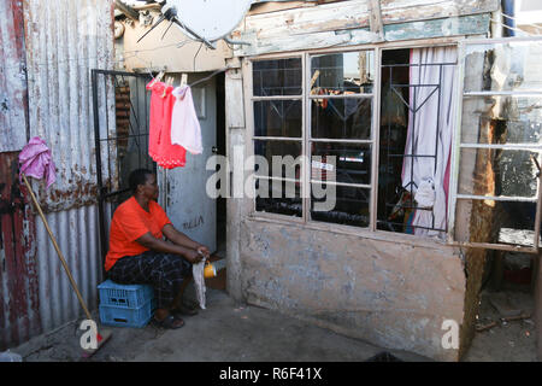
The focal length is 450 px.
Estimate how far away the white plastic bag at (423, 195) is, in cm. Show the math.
Opposite edges: (425, 179), (425, 208)
True size ≈ 26.5 cm
Size in pixels = 208 - 179 = 29 px
Depth = focal length · true size / size in pixels = 450 · 26.5 / 29 = 411.2 cm
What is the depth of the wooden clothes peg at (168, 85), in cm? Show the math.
Opposite edges: (167, 76), (167, 96)
True size ≈ 19.3 cm
Size in pixels = 96 - 76 = 20 px
Depth = focal length · true size / size in pixels = 450 · 19.3 / 20 = 434.2 cm
